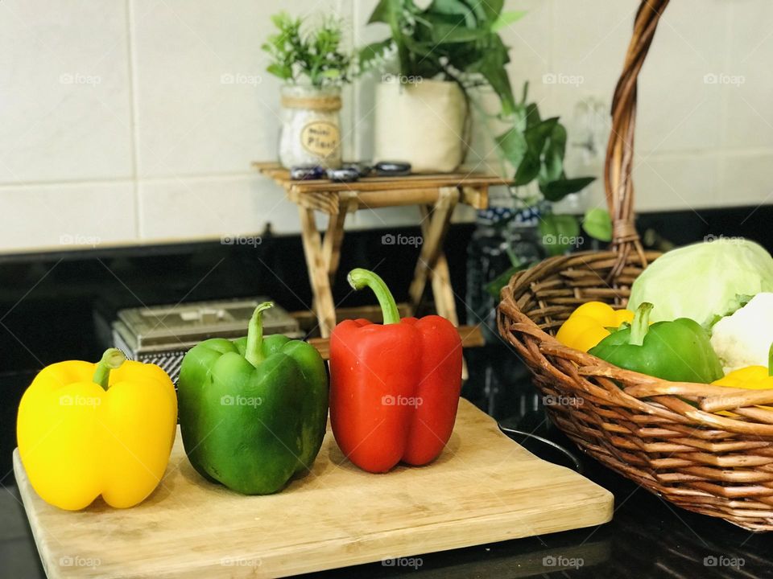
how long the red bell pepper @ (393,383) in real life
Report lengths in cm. Estimated 11.9 cm.
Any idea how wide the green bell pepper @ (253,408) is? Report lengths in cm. 9.1 cm wide.
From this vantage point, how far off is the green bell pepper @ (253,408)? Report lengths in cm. Around 89.8 cm.
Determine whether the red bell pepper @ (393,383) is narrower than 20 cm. Yes.
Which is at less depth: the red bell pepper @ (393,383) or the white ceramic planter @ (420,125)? The red bell pepper sits closer.
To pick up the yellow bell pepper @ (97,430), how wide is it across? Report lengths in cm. Around 9.4 cm across.
